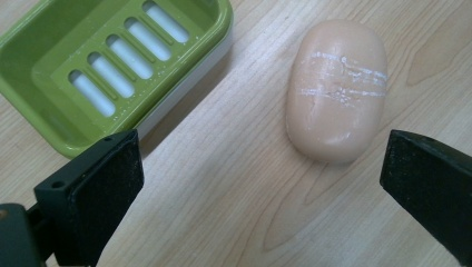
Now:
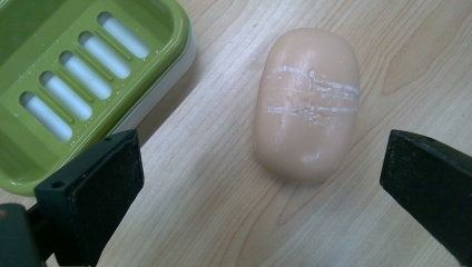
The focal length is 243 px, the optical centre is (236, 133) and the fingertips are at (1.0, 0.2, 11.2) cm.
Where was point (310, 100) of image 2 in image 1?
[341, 84]
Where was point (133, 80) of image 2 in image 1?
[174, 62]
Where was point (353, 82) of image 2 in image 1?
[382, 70]
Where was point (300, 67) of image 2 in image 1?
[332, 53]
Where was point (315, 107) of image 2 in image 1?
[346, 90]
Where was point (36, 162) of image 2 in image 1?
[82, 133]
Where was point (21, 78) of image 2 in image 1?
[71, 57]
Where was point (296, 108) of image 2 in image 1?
[328, 90]
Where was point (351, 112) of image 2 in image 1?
[379, 97]
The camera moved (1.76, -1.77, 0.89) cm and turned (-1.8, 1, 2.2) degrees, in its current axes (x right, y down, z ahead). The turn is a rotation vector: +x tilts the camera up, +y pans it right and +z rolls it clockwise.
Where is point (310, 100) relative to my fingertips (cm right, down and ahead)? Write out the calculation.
Match in image 1: (341, 84)
Lens distortion: small
With the camera's turn undone = (341, 84) rotated by (1.8, -1, -2.2) degrees = (335, 72)
Parallax in y = 72 - 100 = -28 px
Pixels from centre = 72 - 133 = -61 px
Depth = (focal length * move down - pixels from centre * move ahead) / parallax = (243 * (-1.77) - (-61) * 0.89) / (-28) = (-430.11 - (-54.29)) / (-28) = -375.82 / (-28) = 13.4 cm
Right of the camera = (x - centre x) * depth / focal length = (310 - 236) * 13.4 / 243 = 4.1 cm
Down from the camera = (y - centre y) * depth / focal length = (100 - 133) * 13.4 / 243 = -1.8 cm
From the fingertips = (right, down, depth) - fingertips = (4.1, -1.8, 13.4) - (1.0, 0.2, 11.2) = (3.1, -2.0, 2.2) cm
Would the fingertips close on that exact spot? no
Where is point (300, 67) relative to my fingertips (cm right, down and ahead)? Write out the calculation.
Match in image 1: (332, 53)
Lens distortion: small
With the camera's turn undone = (332, 53) rotated by (1.8, -1, -2.2) degrees = (325, 41)
Parallax in y = 41 - 67 = -26 px
Pixels from centre = 41 - 133 = -92 px
Depth = (focal length * move down - pixels from centre * move ahead) / parallax = (243 * (-1.77) - (-92) * 0.89) / (-26) = (-430.11 - (-81.88)) / (-26) = -348.23 / (-26) = 13.4 cm
Right of the camera = (x - centre x) * depth / focal length = (300 - 236) * 13.4 / 243 = 3.5 cm
Down from the camera = (y - centre y) * depth / focal length = (67 - 133) * 13.4 / 243 = -3.6 cm
From the fingertips = (right, down, depth) - fingertips = (3.5, -3.6, 13.4) - (1.0, 0.2, 11.2) = (2.5, -3.8, 2.2) cm
Would the fingertips close on that exact spot? no
